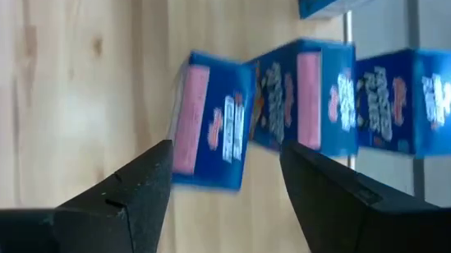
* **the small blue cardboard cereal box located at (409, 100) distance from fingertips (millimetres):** 142
